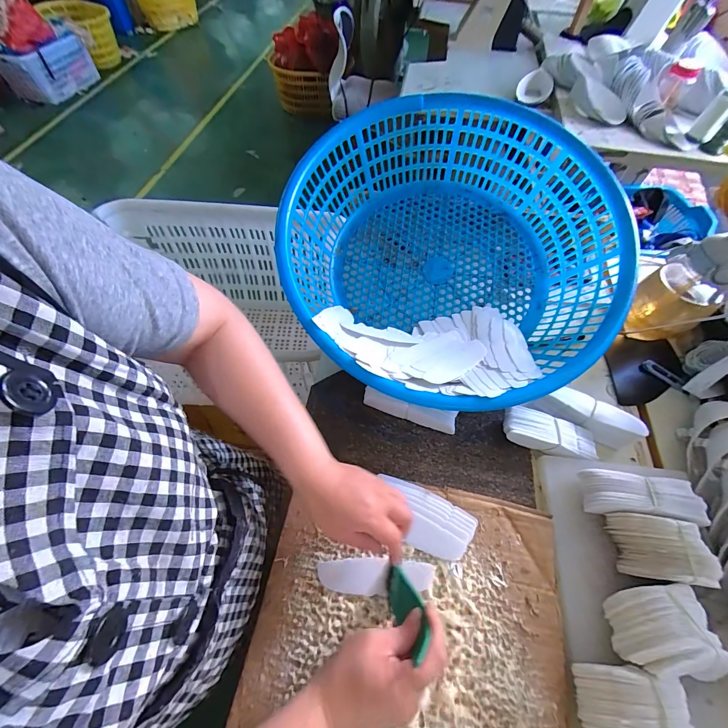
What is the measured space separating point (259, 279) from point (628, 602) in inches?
43.58

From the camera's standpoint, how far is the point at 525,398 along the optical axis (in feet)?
1.42

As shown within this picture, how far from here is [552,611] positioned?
15.12 inches

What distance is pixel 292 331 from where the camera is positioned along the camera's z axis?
3.741 ft

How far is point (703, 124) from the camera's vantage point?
38.67 inches

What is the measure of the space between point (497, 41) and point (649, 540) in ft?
6.65

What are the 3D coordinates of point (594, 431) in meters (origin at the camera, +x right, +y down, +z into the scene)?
(0.344, 0.100, 0.493)

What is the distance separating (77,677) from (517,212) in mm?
794

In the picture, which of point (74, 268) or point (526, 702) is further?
point (526, 702)

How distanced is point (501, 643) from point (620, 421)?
33.3cm

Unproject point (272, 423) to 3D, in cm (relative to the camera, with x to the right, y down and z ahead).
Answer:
(-9.2, 6.0, 33.2)

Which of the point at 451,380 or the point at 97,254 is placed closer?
the point at 97,254

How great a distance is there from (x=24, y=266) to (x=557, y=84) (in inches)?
66.41

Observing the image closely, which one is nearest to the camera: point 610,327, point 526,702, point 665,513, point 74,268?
point 74,268

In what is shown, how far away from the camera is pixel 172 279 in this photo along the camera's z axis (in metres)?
0.28

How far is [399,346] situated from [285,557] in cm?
32.4

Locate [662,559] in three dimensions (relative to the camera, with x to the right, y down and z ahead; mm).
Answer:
(340, 222, 376)

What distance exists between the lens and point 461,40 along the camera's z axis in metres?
1.49

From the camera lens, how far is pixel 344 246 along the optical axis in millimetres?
630

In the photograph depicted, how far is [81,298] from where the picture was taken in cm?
19.9

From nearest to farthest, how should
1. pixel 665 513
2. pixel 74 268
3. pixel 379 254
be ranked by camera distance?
1. pixel 74 268
2. pixel 665 513
3. pixel 379 254

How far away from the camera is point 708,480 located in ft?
1.52
